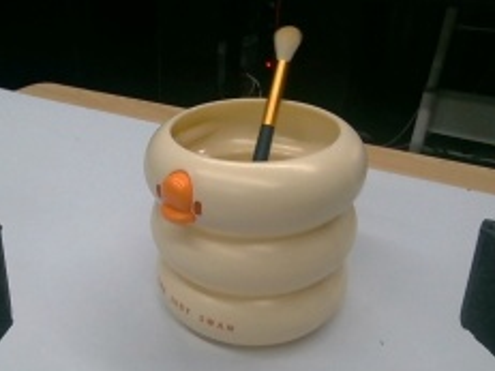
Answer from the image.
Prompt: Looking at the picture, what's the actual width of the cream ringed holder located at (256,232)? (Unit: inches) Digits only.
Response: 3.8

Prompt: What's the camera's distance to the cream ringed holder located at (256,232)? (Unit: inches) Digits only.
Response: 7.5

